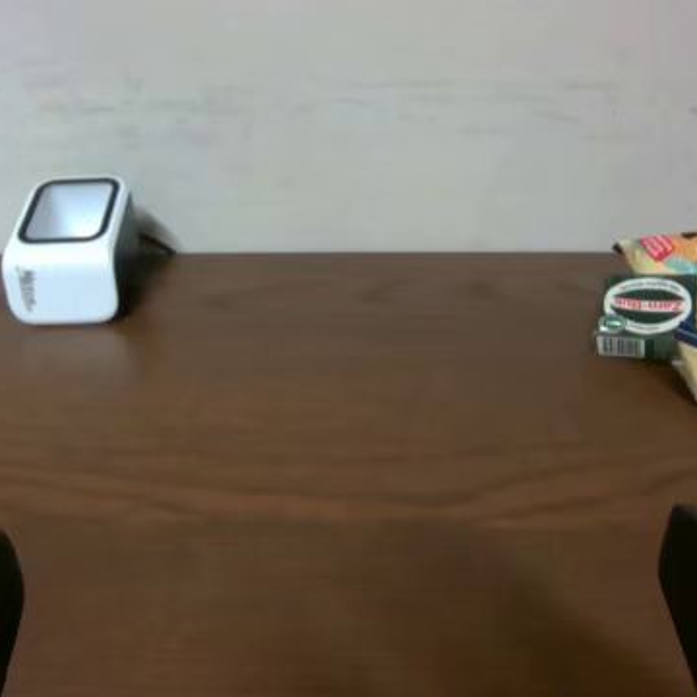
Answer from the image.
How far forward of the tool tip is the green Zam-Buk box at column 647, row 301, along the tool axis (centimetres)? A rough figure will do.
34
Does the end effector need a leftward or rightward shift to align with the green Zam-Buk box?
right
